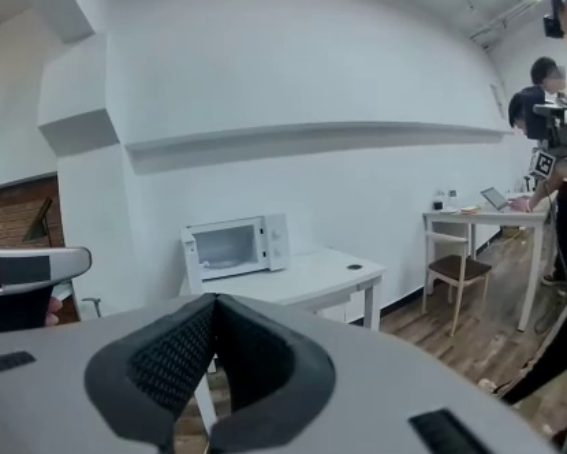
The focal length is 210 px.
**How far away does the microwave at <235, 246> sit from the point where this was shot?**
39.2 inches.

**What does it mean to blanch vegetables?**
Boil briefly, then cool in ice water

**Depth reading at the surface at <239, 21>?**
35.8 inches.

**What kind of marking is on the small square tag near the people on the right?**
A black-and-white square code pattern

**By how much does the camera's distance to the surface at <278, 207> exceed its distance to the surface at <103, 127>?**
24.0 inches.

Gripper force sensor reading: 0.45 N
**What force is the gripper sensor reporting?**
0.45 N

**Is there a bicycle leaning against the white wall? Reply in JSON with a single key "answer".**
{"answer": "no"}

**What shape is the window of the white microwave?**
The microwave's window is roughly rectangular.

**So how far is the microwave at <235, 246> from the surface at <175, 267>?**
16.3 inches.

